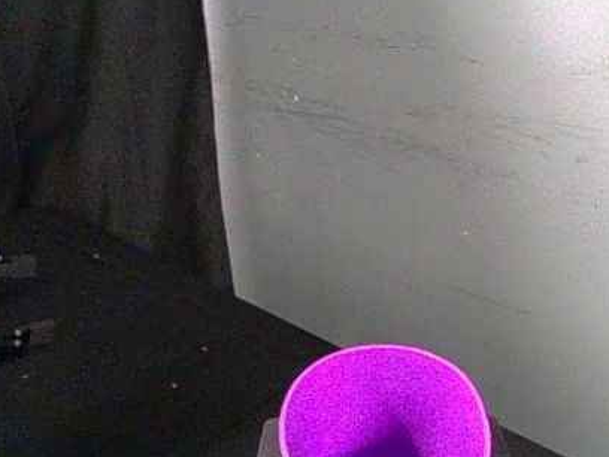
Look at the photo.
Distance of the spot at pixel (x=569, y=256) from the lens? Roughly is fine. 29 inches
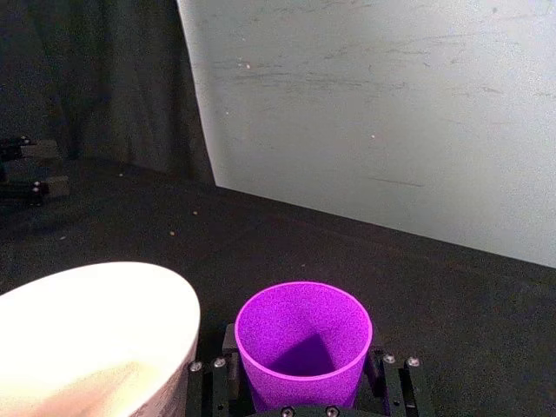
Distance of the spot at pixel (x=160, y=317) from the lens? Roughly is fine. 9 inches
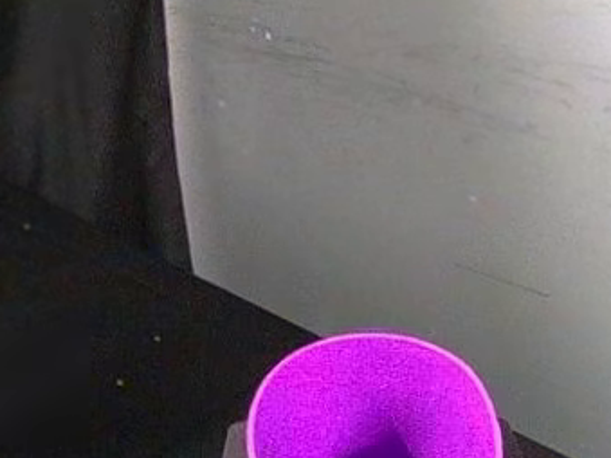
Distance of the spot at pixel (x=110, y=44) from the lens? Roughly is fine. 38 inches
